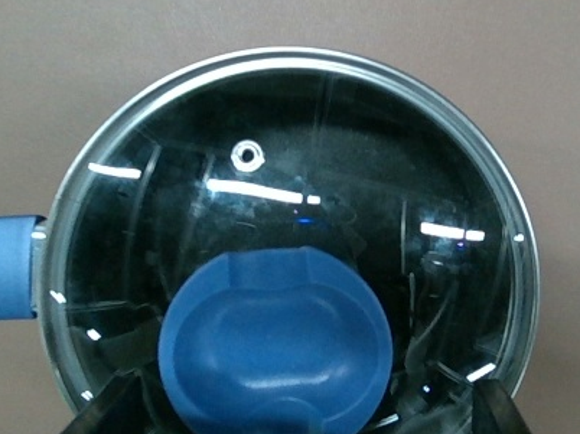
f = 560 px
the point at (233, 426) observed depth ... 14 centimeters.
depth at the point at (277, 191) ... 17 centimeters.
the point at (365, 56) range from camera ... 26 centimeters.
